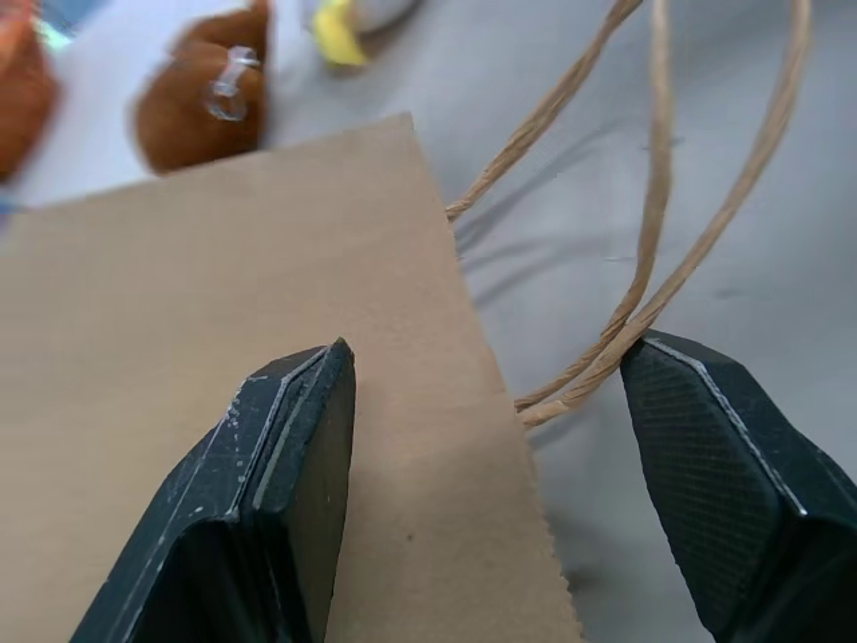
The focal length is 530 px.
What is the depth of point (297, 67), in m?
0.265
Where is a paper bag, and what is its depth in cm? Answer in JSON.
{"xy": [445, 529], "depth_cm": 9.3}
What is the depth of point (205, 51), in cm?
24.1
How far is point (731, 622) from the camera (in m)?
0.067
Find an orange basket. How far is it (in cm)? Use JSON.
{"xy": [28, 83], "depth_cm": 45.9}
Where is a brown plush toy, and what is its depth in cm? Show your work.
Pixel: (201, 113)
Edge pixels: (150, 84), (264, 89)
Size in the image = sqrt((264 - 150)^2 + (89 - 84)^2) = 114 px
True size ≈ 4.9 cm
Distance from the camera = focal length * true size / size in the image = 530 * 4.9 / 114 = 22.8 cm
